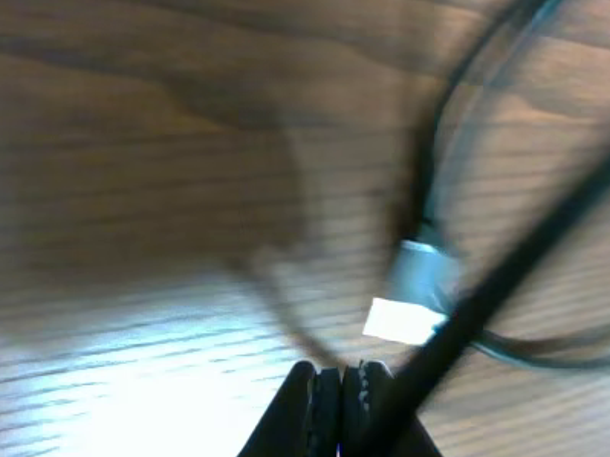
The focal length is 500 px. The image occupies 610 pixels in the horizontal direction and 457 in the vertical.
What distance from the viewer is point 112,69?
0.341 feet

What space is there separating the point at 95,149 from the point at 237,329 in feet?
0.172

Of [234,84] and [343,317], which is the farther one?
[343,317]

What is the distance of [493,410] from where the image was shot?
0.504ft

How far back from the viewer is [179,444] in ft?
0.414

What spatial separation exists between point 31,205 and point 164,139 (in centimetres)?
3.0

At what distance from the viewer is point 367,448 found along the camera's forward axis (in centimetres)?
7.3

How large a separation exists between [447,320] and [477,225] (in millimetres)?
29

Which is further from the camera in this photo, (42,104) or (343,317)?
(343,317)

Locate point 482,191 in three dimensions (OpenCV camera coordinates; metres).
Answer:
(0.050, -0.010, 0.136)

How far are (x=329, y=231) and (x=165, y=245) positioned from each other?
0.128ft

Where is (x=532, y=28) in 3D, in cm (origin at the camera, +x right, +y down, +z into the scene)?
(6.2, -5.5, 12.9)

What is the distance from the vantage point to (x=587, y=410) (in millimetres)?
167

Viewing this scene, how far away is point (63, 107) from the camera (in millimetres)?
103

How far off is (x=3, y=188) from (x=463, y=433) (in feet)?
0.459

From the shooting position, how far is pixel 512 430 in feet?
0.519

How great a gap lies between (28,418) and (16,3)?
0.087 m

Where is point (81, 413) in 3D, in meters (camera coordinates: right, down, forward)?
(-0.051, 0.042, 0.118)

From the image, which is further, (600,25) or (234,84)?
(600,25)

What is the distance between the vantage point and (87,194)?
108mm

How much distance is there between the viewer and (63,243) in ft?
0.356
